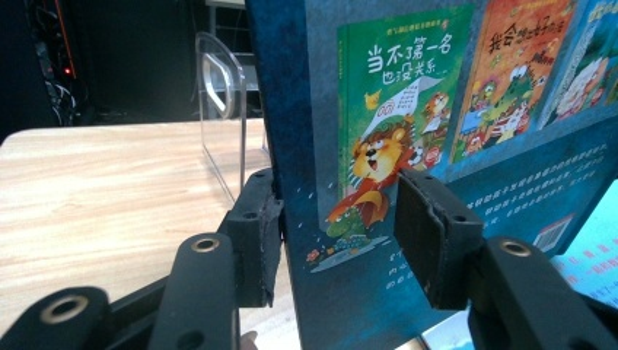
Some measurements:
Depth reading at the surface at (15, 283)? Reply in plain English.
It's roughly 215 mm from the lens.
depth of the surface at (459, 41)
Reply in plain English.
About 86 mm from the camera.
Between the surface at (579, 85) and the surface at (271, 323), which is at greater depth? Reply in plain English.
The surface at (271, 323) is farther.
